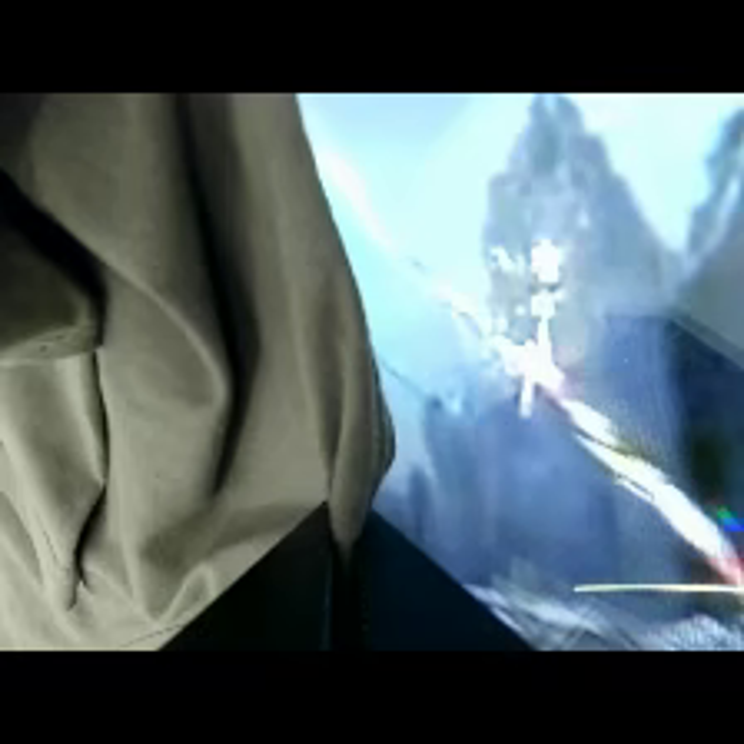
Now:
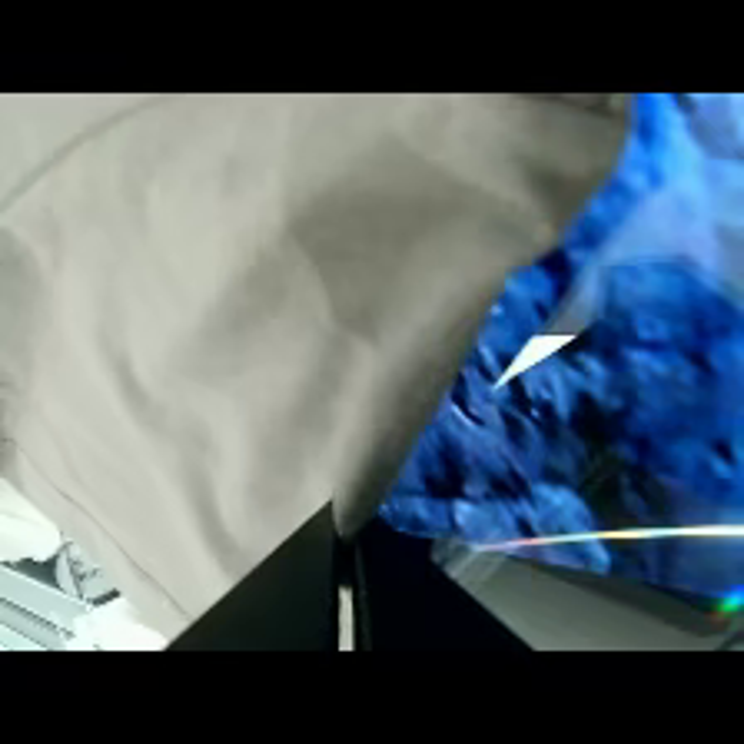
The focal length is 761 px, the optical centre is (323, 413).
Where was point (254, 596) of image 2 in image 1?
on the gripper
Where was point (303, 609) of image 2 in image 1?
on the gripper
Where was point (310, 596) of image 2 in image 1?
on the gripper
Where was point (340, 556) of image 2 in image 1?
on the gripper
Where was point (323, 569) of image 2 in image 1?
on the gripper
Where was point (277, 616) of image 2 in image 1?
on the gripper
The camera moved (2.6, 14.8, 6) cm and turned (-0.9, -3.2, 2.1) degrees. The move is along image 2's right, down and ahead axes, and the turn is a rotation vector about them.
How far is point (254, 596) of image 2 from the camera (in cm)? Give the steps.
Same point in image 1: it moves with the camera, so can't triangulate
Depth by eye ~ 11.5 cm
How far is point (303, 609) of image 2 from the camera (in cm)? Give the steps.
Same point in image 1: it moves with the camera, so can't triangulate
Depth by eye ~ 11.1 cm
